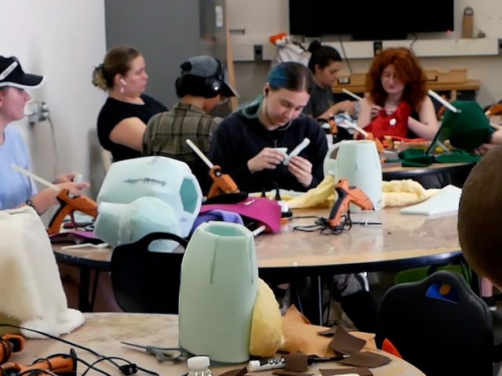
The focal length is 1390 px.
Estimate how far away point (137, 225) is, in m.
3.706
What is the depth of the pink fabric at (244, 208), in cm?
425.8
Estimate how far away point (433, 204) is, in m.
4.621
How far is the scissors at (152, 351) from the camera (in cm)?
255.2
